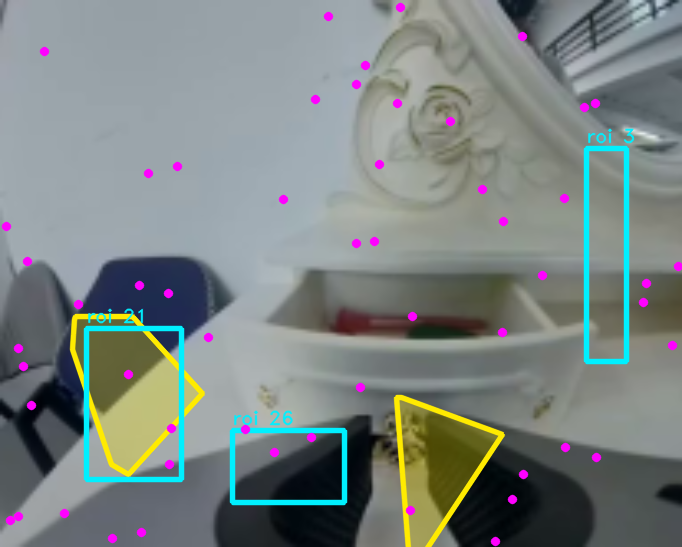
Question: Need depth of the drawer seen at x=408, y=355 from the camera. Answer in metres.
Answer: roughly 0.094 m

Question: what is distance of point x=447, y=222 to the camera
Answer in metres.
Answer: roughly 0.253 m

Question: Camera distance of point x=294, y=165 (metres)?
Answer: roughly 0.308 m

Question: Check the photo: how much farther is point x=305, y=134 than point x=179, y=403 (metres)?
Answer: roughly 0.122 m

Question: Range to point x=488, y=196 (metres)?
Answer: roughly 0.238 m

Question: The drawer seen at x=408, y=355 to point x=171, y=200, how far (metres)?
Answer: roughly 0.411 m

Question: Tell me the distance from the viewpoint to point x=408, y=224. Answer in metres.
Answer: roughly 0.256 m

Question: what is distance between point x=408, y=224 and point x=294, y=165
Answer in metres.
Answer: roughly 0.152 m

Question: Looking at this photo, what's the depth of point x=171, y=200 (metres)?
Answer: roughly 0.370 m

